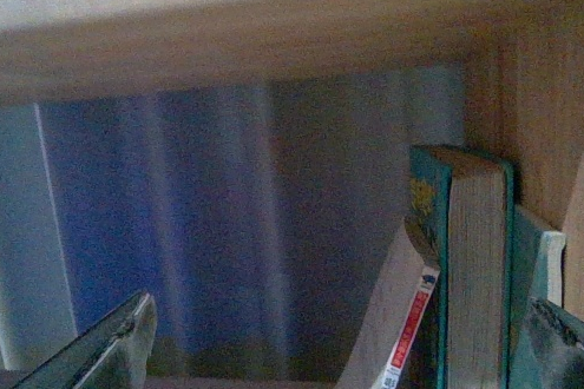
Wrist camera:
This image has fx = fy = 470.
On which side, left or right, of the fingers is the teal book at (537, 242)? Right
what's the forward distance to the teal book at (537, 242) from the fingertips along the approach axis
[centimeters] Roughly 9.7 centimetres
